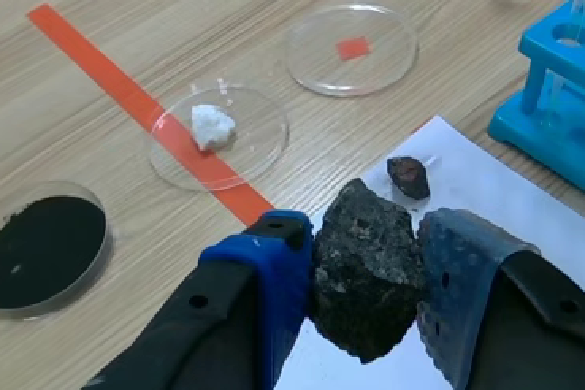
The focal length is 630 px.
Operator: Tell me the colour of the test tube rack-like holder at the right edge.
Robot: The holder is bright blue.
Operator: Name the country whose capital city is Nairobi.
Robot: Kenya.
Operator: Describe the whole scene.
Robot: A gripper with blue pads holds a rough, dark rock above a sheet of white paper on a wood-grain table. Nearby are shallow round dishes holding a black substance, a white lump and a small orange-red piece. A smaller dark rock lies on the paper, and a long orange-red strip runs across the table.
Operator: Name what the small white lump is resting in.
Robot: A clear, shallow round dish.
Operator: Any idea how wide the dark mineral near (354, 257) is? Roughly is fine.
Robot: 2 centimeters
